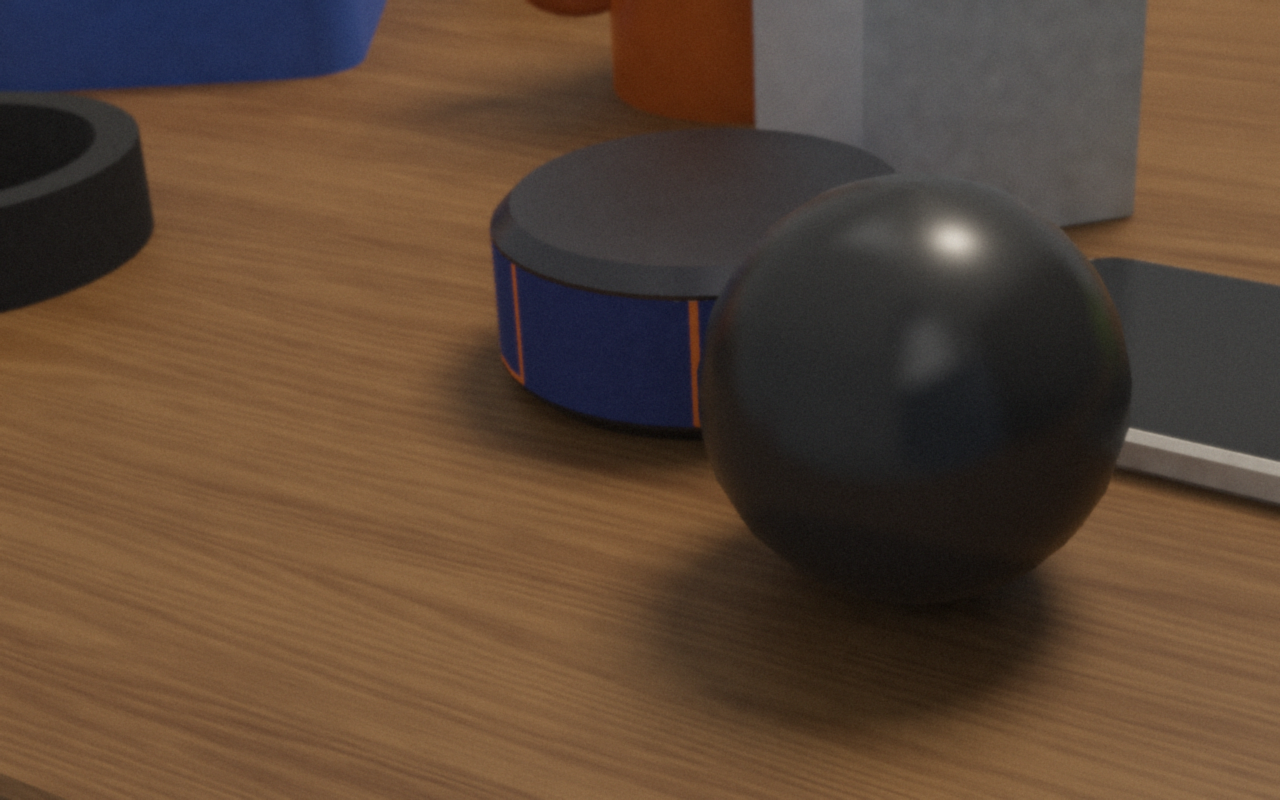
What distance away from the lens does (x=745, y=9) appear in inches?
20.64

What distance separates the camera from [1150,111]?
20.90 inches

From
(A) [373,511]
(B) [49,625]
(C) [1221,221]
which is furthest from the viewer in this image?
(C) [1221,221]

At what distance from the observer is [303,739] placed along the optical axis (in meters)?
0.293

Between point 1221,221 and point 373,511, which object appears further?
point 1221,221

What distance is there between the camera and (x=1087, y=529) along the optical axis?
0.337 meters

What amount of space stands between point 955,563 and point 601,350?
9.7 centimetres

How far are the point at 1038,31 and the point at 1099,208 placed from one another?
0.047 meters

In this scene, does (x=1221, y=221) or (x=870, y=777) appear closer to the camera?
(x=870, y=777)

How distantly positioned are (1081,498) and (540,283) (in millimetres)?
117

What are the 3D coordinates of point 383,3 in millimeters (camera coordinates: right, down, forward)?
(-85, -131, 663)

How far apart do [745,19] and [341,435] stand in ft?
0.649

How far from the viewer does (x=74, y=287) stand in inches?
17.86

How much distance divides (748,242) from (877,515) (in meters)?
0.094

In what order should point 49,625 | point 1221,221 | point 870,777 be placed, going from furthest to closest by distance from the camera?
1. point 1221,221
2. point 49,625
3. point 870,777

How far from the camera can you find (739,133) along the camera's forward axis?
42.2cm

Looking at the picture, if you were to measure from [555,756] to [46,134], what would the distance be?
0.283 metres

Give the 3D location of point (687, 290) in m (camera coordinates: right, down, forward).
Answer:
(0.008, -0.019, 0.356)

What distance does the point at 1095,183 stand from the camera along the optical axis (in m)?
0.456

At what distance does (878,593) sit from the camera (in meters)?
0.301

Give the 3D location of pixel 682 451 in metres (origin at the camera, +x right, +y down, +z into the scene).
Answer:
(0.008, 0.009, 0.369)

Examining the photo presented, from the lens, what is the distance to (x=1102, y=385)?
11.41 inches

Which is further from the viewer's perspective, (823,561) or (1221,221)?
(1221,221)
